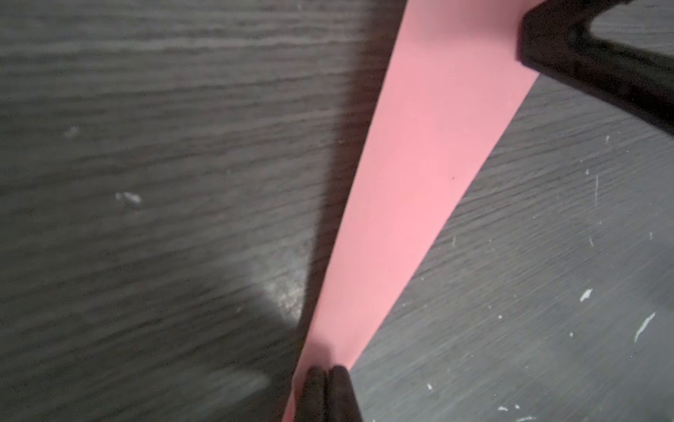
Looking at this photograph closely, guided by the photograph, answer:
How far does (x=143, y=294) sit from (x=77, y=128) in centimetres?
3.5

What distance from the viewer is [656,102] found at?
77 mm

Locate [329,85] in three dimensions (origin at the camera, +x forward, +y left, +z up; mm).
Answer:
(81, 2, 30)

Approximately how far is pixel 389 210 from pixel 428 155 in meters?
0.02

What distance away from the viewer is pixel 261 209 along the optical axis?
0.08m

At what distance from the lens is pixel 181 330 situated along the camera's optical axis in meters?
0.07

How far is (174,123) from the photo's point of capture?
0.07m

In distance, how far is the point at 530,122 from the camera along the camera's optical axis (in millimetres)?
126

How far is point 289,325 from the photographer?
0.296 feet

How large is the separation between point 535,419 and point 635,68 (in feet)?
0.57

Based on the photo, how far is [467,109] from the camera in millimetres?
101

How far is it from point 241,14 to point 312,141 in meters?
0.03

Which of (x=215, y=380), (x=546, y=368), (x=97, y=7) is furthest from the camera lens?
(x=546, y=368)

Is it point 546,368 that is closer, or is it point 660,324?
point 546,368

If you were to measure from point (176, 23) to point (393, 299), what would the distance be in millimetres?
94

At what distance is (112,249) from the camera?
6.5cm

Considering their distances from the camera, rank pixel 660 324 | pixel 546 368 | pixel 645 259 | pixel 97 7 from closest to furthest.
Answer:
pixel 97 7 < pixel 546 368 < pixel 645 259 < pixel 660 324

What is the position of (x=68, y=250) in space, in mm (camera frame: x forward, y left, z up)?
(61, 54, -7)

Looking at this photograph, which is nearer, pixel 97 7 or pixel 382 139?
pixel 97 7

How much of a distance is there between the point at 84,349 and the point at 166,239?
0.089 ft

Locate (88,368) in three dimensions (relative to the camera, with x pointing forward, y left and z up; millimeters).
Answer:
(66, 54, -32)

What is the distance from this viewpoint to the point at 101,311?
66 millimetres
